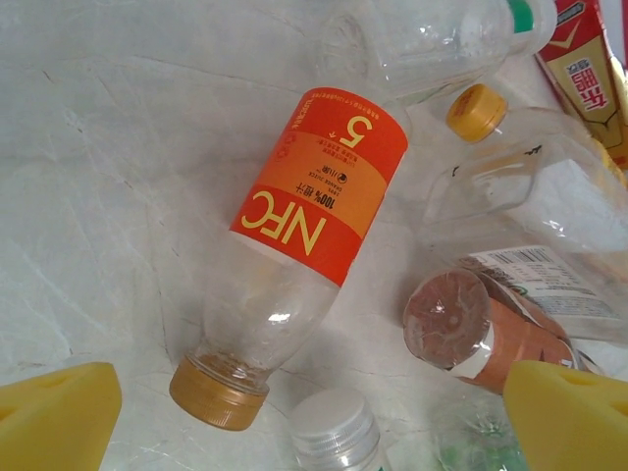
Query: Scanning the camera image from right to left, does the brown-labelled bottle at [491, 338] show up earlier than the gripper?
Result: yes
Query: In which direction, rightward or leftward from the camera, would a sideways sweep of the brown-labelled bottle at [491, 338] bring it into contact with the orange-labelled bottle at [319, 201]?
Result: leftward
Query: Viewed upside down, would the brown-labelled bottle at [491, 338] look higher in the photo than the orange-labelled bottle at [319, 201]?
Result: yes
